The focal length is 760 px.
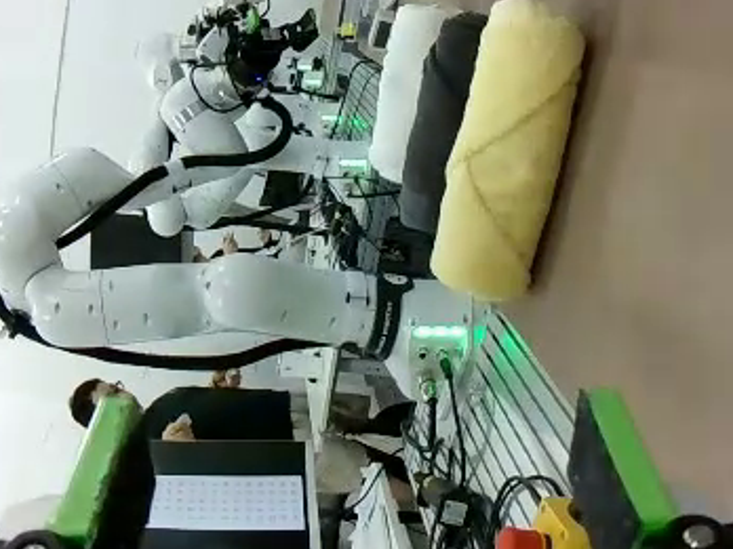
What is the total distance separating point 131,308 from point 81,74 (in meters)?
3.611

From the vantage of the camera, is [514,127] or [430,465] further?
[430,465]

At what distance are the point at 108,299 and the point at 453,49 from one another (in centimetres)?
63.3

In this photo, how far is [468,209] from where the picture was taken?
565 mm

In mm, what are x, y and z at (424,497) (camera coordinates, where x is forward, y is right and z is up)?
(1141, 88, -346)

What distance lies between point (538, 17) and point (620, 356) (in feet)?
0.779

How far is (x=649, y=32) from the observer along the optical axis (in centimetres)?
44.8

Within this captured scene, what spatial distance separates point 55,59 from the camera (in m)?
4.071

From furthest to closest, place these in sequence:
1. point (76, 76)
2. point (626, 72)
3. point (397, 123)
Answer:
point (76, 76), point (397, 123), point (626, 72)

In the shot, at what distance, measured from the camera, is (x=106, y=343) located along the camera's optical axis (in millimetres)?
1066

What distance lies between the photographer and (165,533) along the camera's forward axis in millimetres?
1331

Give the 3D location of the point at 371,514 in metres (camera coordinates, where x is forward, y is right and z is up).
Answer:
(1.436, 0.010, -0.470)

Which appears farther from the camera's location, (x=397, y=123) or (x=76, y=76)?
(x=76, y=76)

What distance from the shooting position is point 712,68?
376 millimetres

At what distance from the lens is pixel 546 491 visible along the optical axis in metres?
0.819

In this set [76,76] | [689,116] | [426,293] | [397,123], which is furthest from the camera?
[76,76]

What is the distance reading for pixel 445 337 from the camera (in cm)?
109.2

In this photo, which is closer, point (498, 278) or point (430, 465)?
point (498, 278)

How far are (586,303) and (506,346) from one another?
1.639ft

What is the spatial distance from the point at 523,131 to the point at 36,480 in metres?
3.365

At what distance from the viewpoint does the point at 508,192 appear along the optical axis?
1.802ft

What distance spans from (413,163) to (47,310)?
1.972ft

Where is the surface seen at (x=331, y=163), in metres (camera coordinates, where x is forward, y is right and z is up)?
(2.383, -0.110, 0.352)
